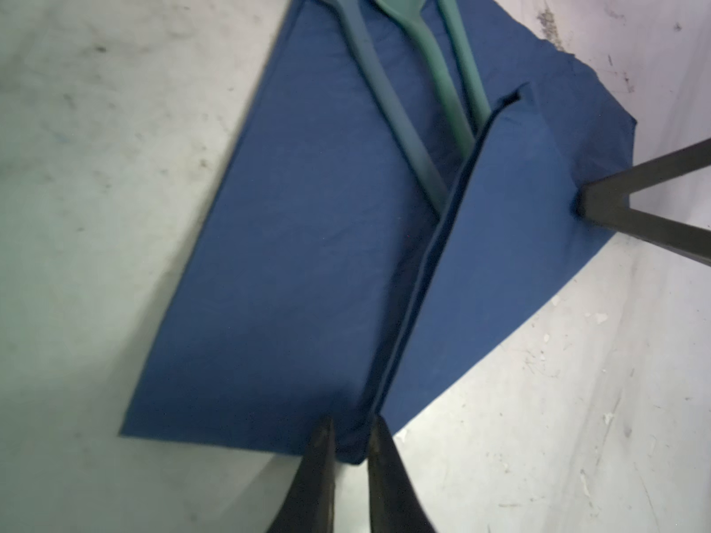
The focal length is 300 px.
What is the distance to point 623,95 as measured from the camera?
0.619ft

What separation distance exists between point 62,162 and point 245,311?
0.199 feet

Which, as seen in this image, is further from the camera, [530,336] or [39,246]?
[530,336]

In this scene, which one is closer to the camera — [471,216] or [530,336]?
[471,216]

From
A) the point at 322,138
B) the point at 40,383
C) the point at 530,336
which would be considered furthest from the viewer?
the point at 530,336

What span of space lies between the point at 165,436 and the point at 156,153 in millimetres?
75

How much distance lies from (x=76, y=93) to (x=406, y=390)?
0.13 metres

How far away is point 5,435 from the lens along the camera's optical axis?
0.07 meters

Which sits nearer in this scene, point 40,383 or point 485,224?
point 40,383

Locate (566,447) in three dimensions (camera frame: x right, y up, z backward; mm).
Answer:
(99, -79, -141)

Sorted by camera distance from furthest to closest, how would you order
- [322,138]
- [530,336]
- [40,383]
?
[530,336] > [322,138] > [40,383]

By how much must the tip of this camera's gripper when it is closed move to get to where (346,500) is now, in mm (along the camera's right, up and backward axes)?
(-2, -23, -5)

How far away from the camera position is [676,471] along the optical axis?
0.565 ft

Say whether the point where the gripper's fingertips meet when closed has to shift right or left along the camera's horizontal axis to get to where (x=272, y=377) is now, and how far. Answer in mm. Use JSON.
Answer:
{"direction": "left", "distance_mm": 24}

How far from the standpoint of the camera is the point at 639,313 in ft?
0.57

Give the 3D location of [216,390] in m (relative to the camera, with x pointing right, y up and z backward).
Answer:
(-0.040, -0.033, -0.087)

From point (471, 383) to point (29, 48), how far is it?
0.569 feet

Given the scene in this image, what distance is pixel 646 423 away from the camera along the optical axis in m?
0.17

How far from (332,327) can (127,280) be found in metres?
0.06

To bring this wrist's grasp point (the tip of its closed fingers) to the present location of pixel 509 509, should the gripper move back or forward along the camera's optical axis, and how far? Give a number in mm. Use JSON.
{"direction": "forward", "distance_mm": 31}

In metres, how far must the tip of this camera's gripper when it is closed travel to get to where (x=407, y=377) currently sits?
0.03

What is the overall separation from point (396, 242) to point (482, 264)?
3.9 centimetres

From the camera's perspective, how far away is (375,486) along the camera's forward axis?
0.265ft

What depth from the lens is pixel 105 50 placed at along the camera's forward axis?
8.5cm

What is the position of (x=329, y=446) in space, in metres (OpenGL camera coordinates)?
(-0.007, -0.044, -0.080)

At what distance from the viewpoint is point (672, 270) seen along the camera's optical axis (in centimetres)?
19.1

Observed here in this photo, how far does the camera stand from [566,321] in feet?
0.49
